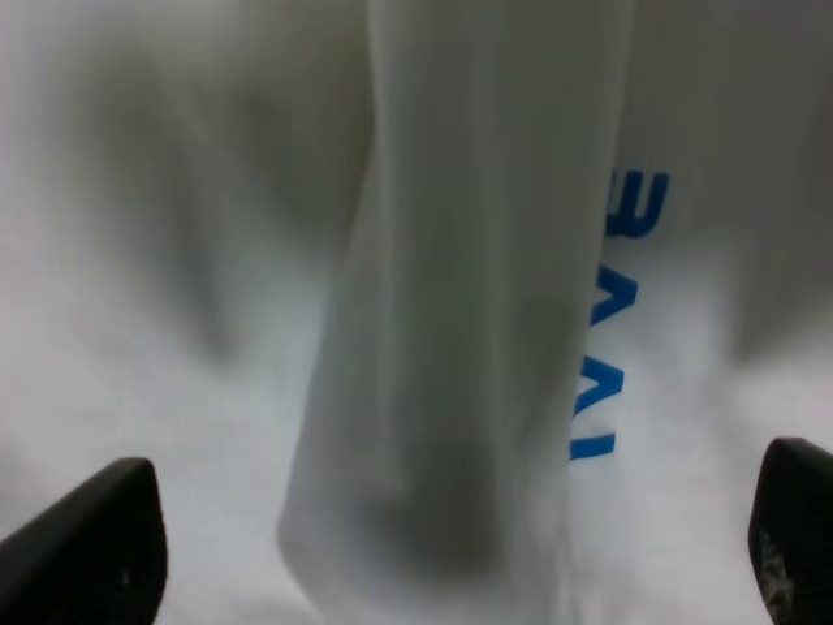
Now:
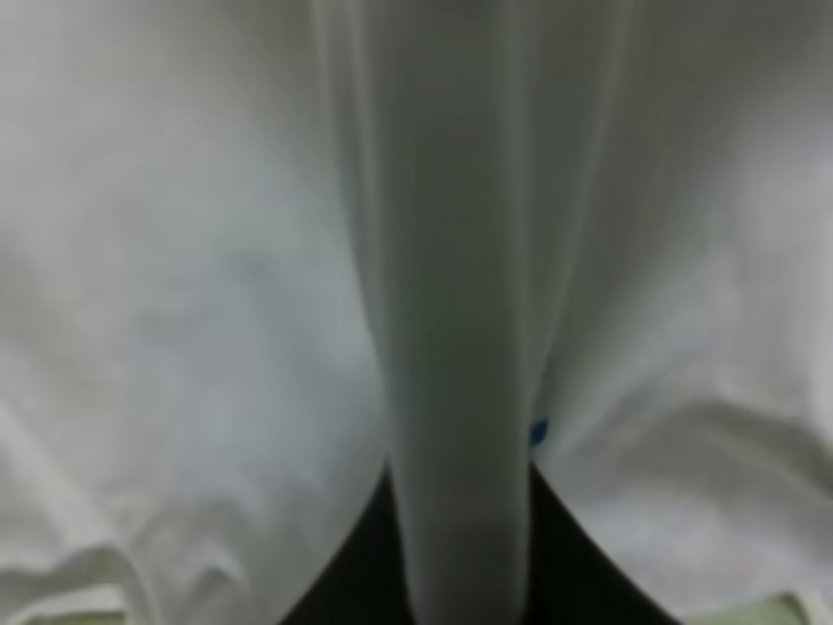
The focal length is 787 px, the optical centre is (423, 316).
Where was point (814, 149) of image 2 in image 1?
out of view
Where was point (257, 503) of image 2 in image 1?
out of view
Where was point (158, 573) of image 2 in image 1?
out of view
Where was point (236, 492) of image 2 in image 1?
out of view
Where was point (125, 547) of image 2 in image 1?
out of view
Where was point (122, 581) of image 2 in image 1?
out of view
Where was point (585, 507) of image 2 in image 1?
out of view
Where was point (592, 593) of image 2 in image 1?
on the gripper
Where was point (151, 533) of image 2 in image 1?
out of view
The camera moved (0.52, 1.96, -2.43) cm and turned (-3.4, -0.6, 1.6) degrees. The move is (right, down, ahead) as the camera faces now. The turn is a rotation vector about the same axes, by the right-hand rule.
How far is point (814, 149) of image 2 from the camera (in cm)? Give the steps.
Match in image 1: out of view, so can't triangulate
Depth ≈ 14.9 cm
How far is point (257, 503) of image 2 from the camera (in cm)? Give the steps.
Match in image 1: out of view, so can't triangulate
Depth ≈ 19.5 cm
